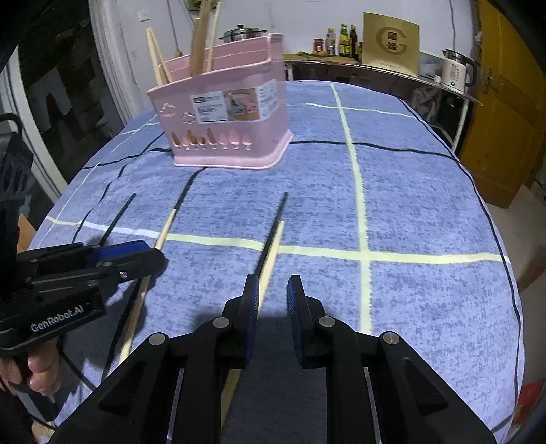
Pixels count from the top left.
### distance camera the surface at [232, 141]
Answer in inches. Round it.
Estimated at 8 inches.

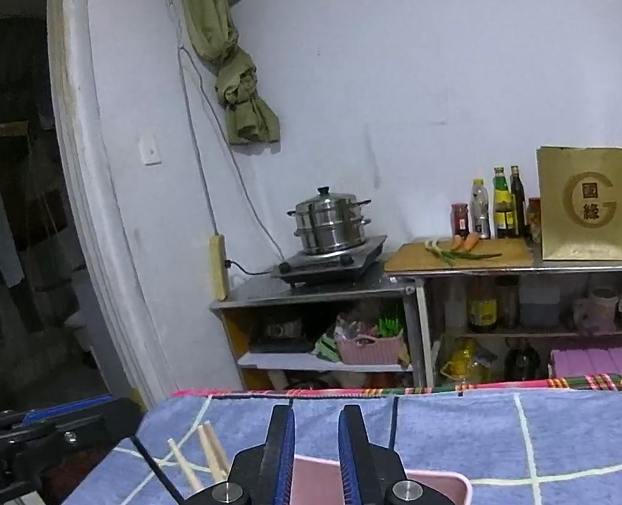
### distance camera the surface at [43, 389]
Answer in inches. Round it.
Estimated at 99 inches.

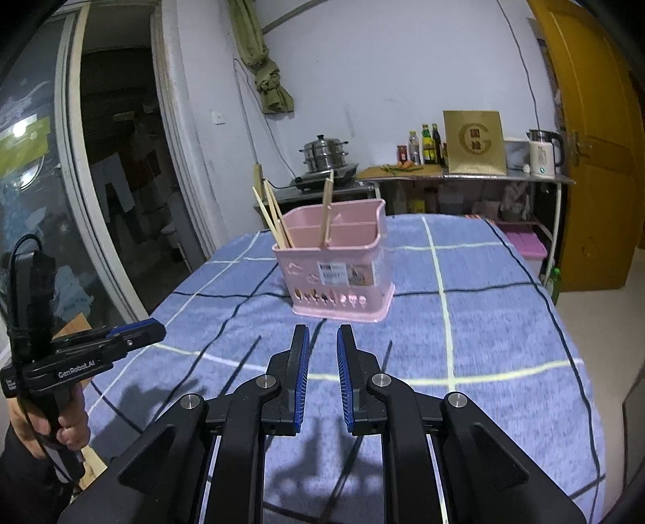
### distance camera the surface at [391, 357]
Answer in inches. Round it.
Estimated at 10 inches.

